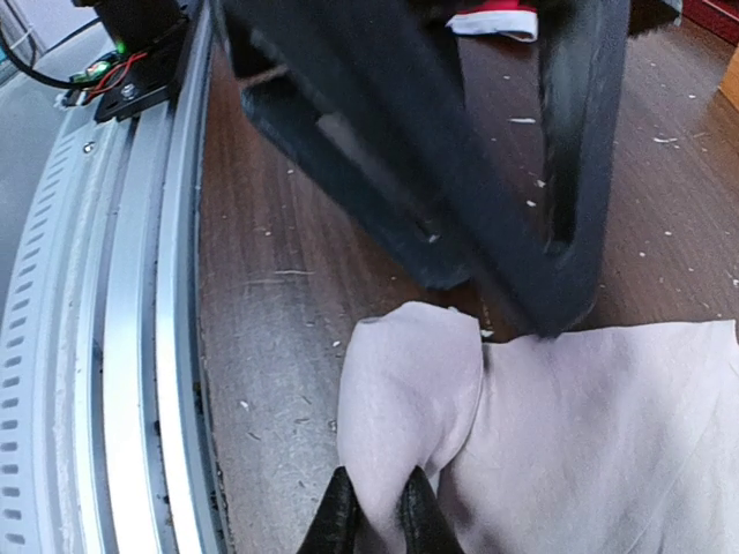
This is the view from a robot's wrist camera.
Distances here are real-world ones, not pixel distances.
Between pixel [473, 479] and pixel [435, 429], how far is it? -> Around 18mm.
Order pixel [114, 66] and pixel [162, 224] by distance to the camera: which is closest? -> Pixel [162, 224].
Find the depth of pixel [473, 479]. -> Around 90mm.
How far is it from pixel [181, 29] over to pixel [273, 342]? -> Around 284mm.
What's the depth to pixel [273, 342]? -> Around 135mm.
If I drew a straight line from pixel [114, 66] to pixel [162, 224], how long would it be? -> Around 190mm.
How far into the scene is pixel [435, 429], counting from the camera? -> Around 92mm.
